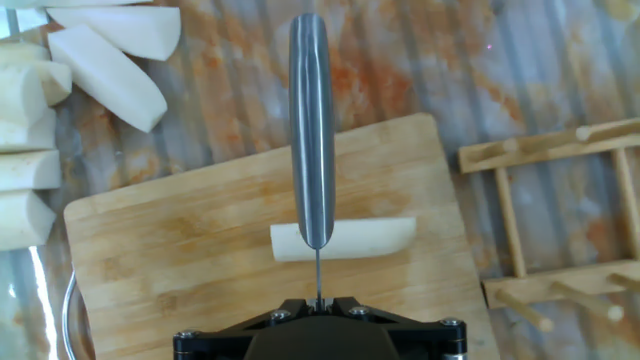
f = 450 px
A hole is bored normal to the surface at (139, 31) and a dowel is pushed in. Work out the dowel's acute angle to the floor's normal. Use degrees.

20°

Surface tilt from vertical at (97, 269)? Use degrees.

89°

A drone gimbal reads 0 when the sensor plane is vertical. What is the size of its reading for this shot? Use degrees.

82°

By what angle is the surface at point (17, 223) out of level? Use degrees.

13°

